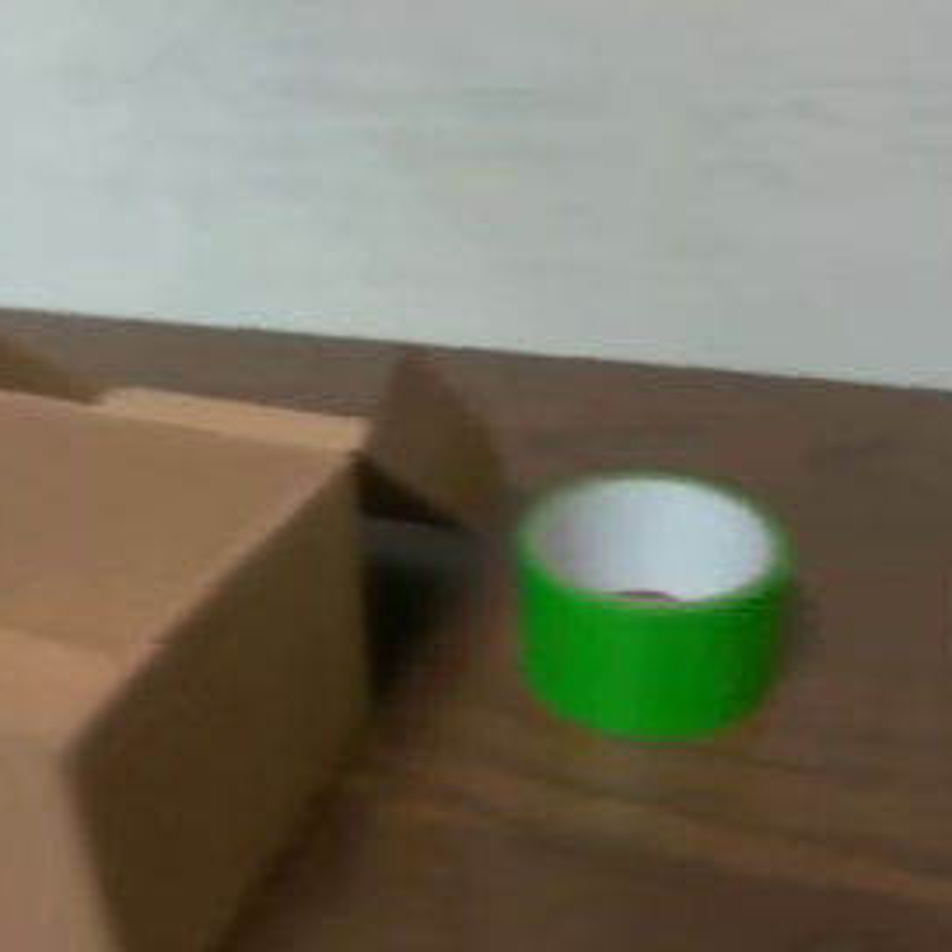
the green tape roll at (652, 554) real width = 8.1 centimeters
